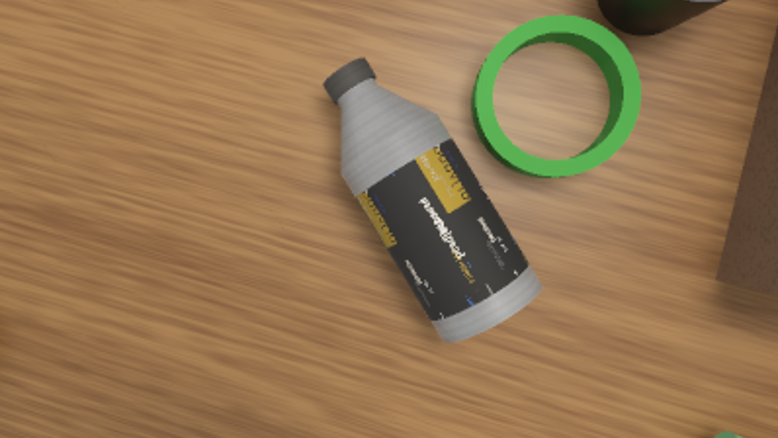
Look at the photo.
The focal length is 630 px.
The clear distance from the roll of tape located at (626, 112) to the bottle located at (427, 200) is 20 millimeters.
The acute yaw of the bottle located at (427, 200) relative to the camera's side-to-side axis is 59 deg.
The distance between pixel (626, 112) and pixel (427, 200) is 137 millimeters.
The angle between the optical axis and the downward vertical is 2 deg.
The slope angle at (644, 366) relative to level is 0 deg.
